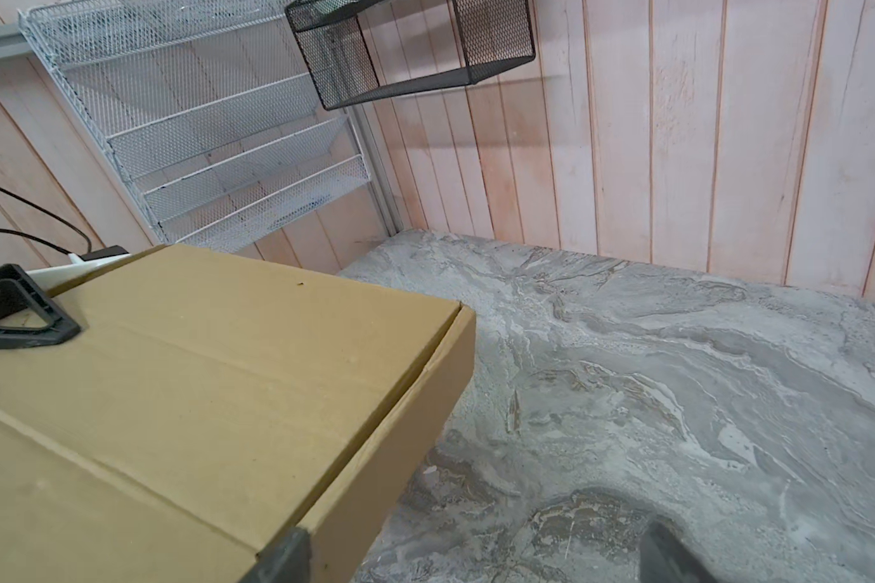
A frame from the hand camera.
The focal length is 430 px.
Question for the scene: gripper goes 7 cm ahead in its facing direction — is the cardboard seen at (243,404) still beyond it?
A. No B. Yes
B.
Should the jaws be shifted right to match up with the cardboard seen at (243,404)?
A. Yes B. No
B.
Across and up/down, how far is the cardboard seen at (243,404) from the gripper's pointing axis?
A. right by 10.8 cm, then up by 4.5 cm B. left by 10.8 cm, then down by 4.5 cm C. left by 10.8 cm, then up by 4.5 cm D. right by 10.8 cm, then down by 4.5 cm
B.
